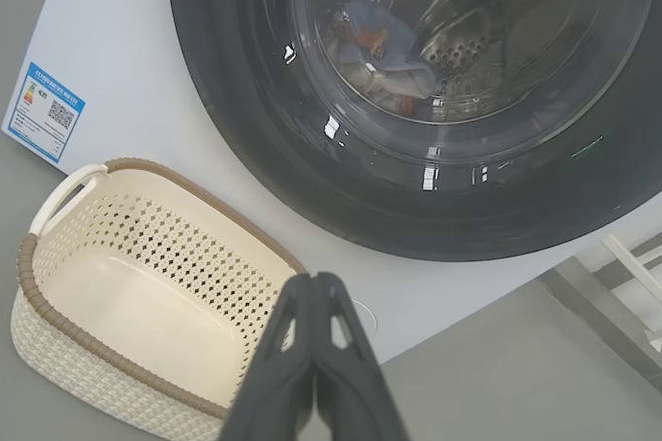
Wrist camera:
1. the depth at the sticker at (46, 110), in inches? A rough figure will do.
20 in
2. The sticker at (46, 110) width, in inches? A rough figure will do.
3 in
